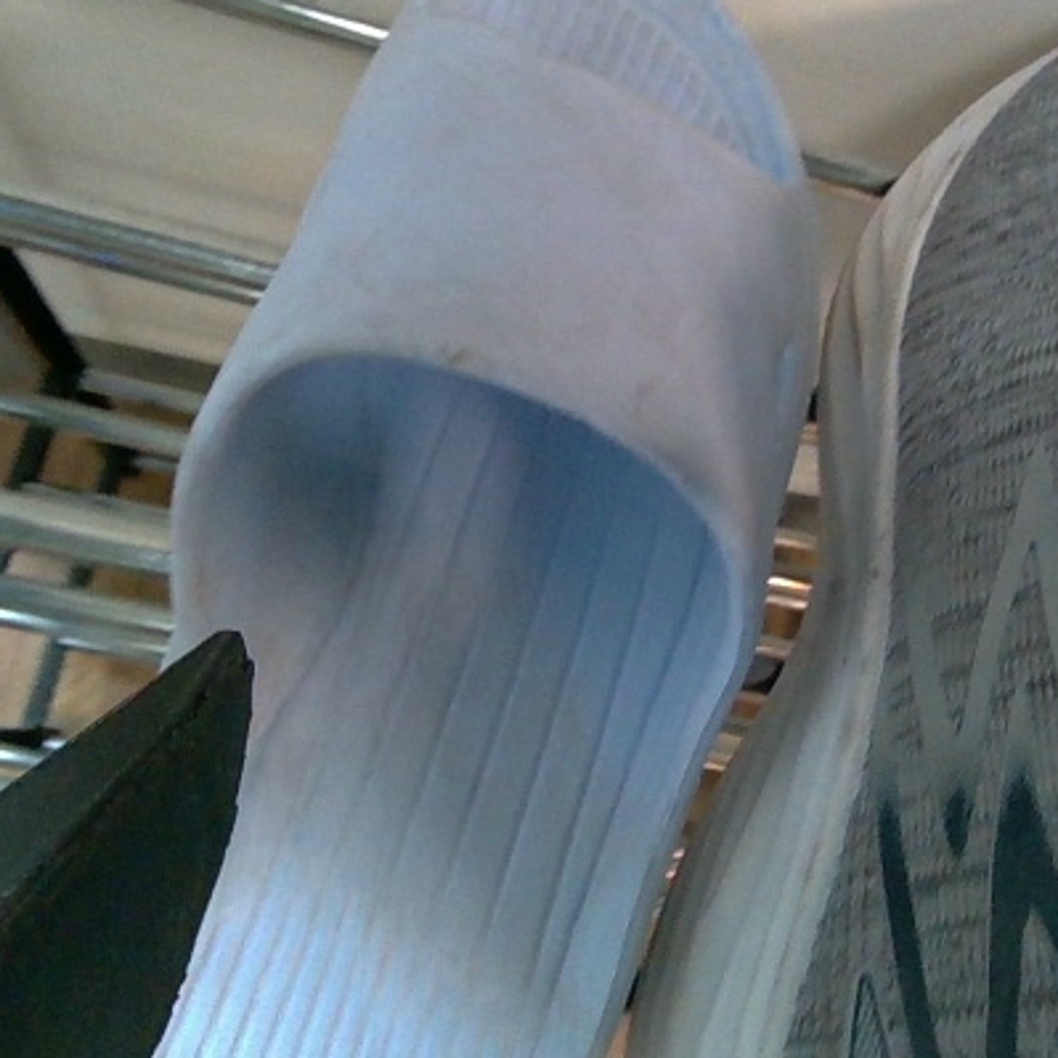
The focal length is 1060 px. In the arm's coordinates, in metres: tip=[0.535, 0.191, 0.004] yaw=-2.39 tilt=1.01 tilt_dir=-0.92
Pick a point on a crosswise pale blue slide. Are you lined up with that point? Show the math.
Crosswise pale blue slide: at (483, 473)
Spot straight below the gripper: (587, 773)
Gap right in the image ≈ -0.018 m
Gap up in the image ≈ 0.042 m
Image right, in the arm's axes = (cos(yaw), sin(yaw)) = (cos(-2.39), sin(-2.39)) = (-0.731, -0.683)
Image up, in the arm's axes = (-sin(yaw), cos(yaw)) = (0.683, -0.731)
Move = gap right × image right + gap up × image up = -0.018 × (-0.731, -0.683) + 0.042 × (0.683, -0.731) = (0.042, -0.018) m
New position = tip + move = (0.535, 0.191) + (0.042, -0.018) = (0.577, 0.173) m
Length of the move = √(0.042² + (-0.018)²) = 0.046 m
Lined up (within 0.02 m)? 0.046 ≥ 0.02, so no
